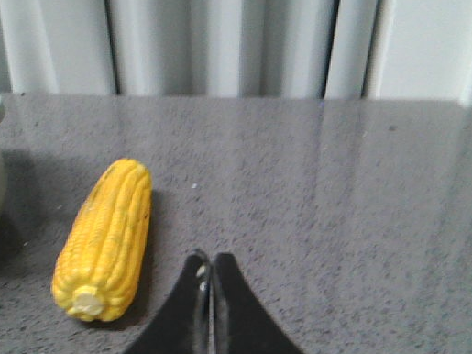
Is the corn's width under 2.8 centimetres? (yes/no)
No
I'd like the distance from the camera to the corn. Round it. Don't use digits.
Twenty-six centimetres
